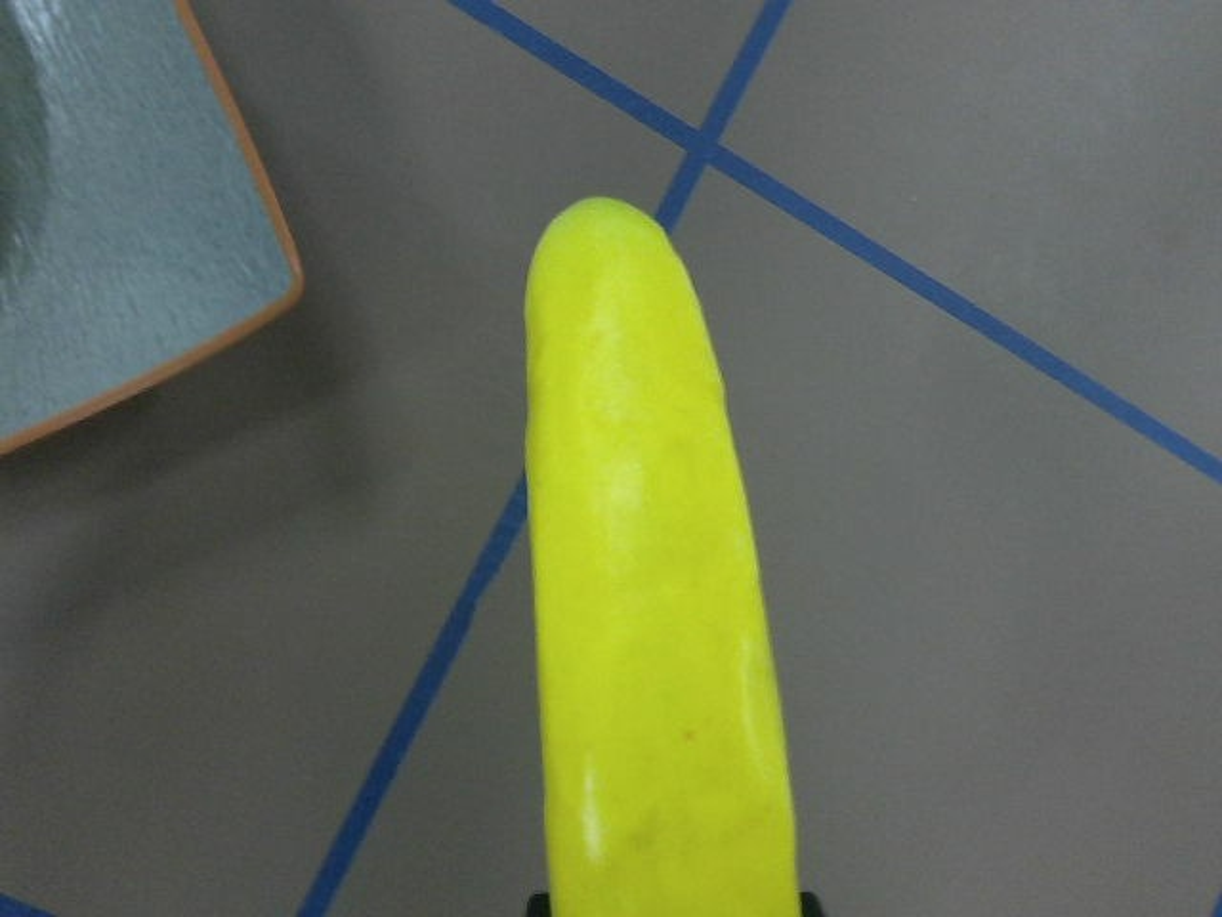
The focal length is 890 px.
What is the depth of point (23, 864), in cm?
34.2
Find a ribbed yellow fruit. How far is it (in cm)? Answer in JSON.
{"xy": [663, 730], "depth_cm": 12.9}
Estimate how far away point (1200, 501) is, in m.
0.437
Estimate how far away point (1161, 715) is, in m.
0.434
